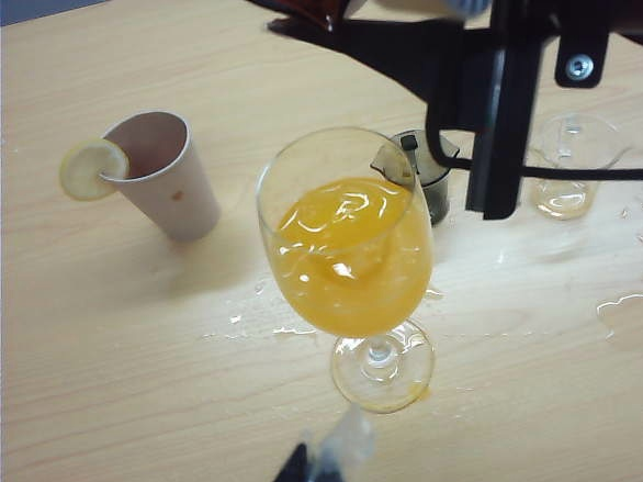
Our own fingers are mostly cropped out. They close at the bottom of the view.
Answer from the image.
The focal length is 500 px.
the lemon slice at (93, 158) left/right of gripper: left
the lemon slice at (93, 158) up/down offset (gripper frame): down by 2.9 centimeters
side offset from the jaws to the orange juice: right by 0.4 centimeters
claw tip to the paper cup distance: 32.9 centimeters
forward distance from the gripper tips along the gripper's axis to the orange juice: 10.9 centimeters
